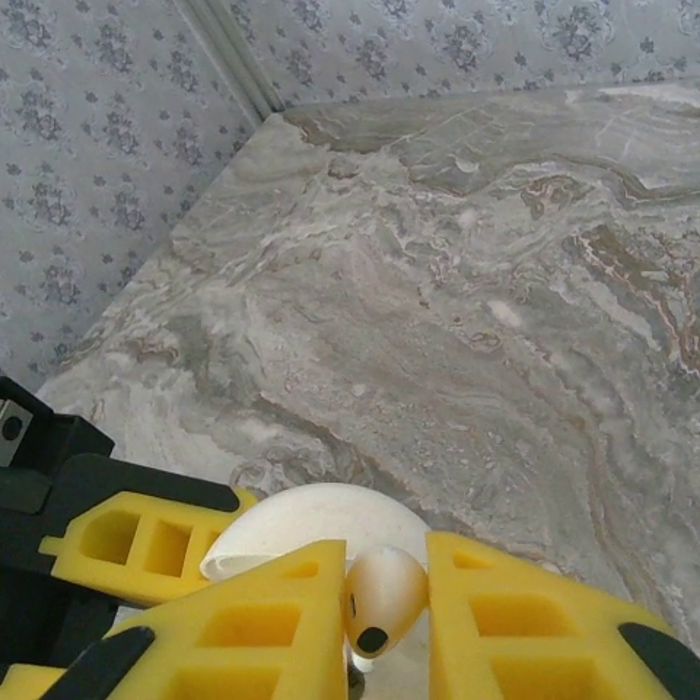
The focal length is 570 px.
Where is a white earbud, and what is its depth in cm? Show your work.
Pixel: (385, 594)
Opposite edges: (387, 547), (387, 649)
Size in pixels = 649 − 547 = 102 px
Real size ≈ 1.4 cm
Depth = focal length × real size / size in pixels = 570 × 1.4 / 102 = 7.8 cm
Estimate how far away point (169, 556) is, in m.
0.12
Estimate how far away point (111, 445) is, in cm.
16.7
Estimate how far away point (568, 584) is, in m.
0.07
